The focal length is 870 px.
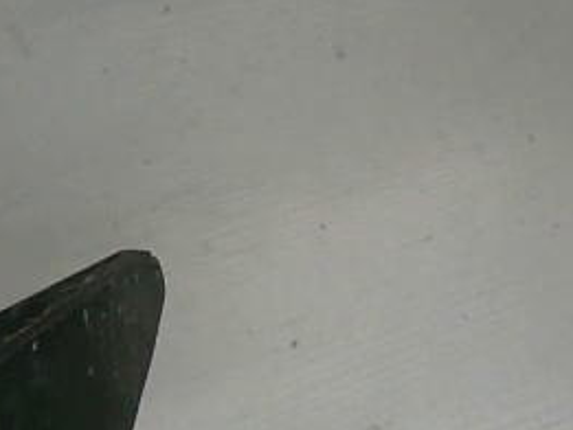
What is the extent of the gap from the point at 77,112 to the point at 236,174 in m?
0.062

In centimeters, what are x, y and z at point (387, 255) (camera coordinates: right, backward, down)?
(4.0, -34.0, 1.6)

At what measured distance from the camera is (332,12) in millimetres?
355

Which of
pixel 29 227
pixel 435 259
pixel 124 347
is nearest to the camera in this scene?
pixel 124 347

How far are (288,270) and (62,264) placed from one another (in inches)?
3.17

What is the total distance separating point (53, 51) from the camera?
1.096 feet

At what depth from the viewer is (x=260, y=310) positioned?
329mm

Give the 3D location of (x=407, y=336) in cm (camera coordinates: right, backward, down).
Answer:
(4.8, -33.5, 4.7)

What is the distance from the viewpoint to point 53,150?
1.075 feet

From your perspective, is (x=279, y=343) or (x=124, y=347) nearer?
(x=124, y=347)

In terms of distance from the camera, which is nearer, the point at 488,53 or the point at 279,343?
the point at 279,343

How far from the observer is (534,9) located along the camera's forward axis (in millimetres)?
370

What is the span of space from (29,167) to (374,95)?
0.133 m

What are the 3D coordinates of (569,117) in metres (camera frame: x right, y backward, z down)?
(0.124, -0.364, -0.043)

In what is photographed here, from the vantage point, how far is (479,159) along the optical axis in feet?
1.160

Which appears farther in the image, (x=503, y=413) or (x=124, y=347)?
(x=503, y=413)

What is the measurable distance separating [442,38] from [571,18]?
6.5cm

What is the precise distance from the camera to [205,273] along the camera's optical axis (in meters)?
0.328

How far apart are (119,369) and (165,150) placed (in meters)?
0.202

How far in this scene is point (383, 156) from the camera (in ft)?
1.138

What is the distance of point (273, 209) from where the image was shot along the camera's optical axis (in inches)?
13.24

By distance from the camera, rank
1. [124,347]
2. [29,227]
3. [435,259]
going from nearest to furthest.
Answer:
[124,347] → [29,227] → [435,259]

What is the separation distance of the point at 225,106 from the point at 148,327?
19.7 cm
